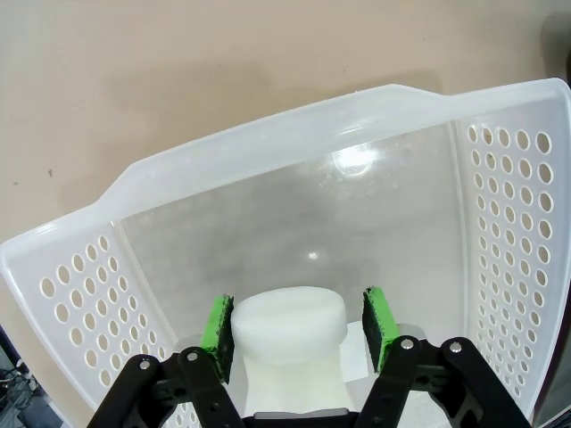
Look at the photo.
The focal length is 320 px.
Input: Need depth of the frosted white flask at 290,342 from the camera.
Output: 12.4 centimeters
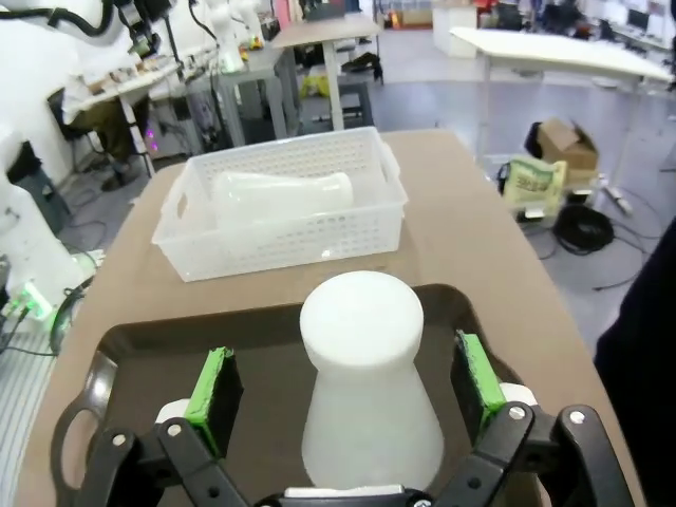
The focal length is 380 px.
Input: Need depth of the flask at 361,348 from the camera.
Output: 14.1 centimeters
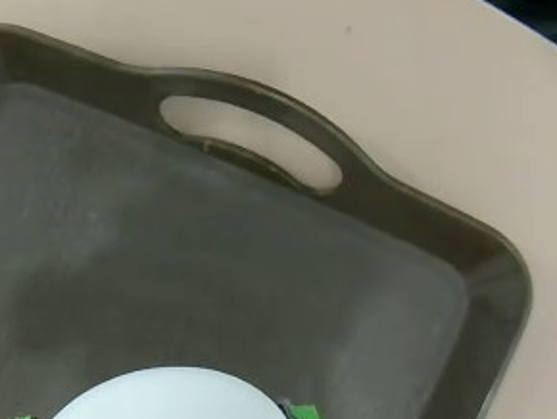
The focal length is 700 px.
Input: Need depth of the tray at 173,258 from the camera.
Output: 30.9 centimeters
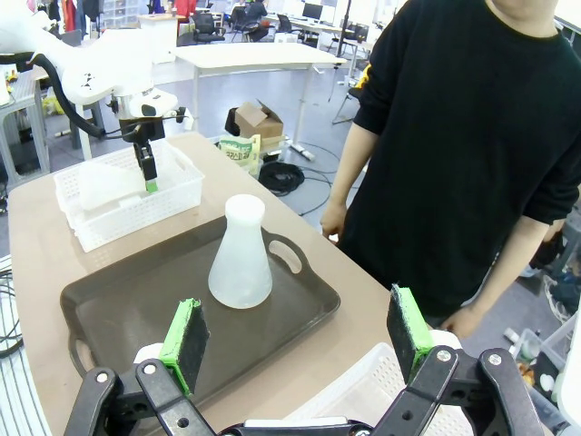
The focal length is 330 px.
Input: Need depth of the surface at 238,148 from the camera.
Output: 210.5 centimeters
